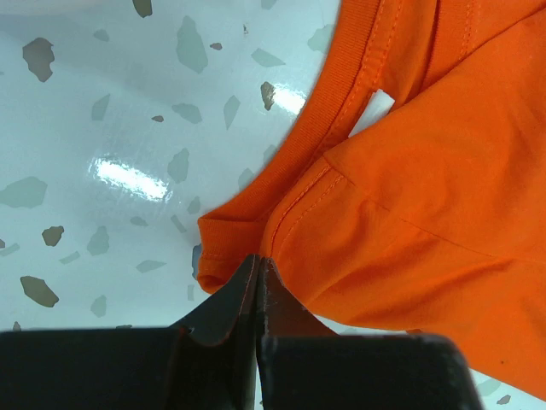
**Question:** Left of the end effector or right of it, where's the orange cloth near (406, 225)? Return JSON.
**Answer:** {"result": "right"}

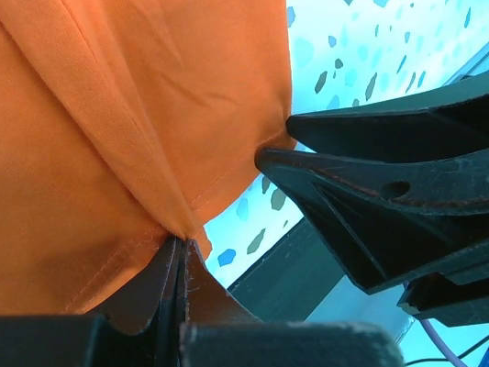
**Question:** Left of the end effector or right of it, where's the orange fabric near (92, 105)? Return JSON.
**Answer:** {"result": "left"}

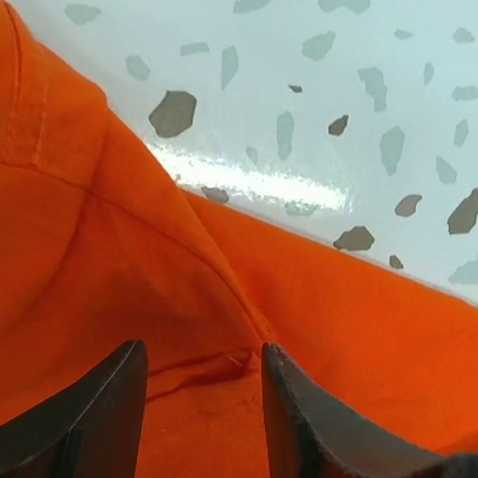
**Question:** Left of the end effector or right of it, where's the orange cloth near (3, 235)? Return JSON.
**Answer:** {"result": "left"}

